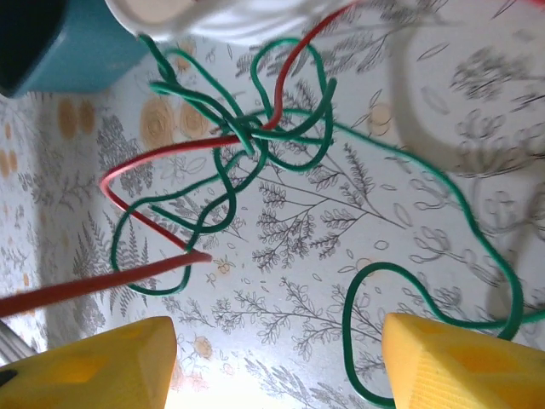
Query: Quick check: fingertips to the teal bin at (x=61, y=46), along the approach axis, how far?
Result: 0.125 m
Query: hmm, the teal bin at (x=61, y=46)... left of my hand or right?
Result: left
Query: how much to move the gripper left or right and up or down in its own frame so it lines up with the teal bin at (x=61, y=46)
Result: left 0.114 m and up 0.074 m
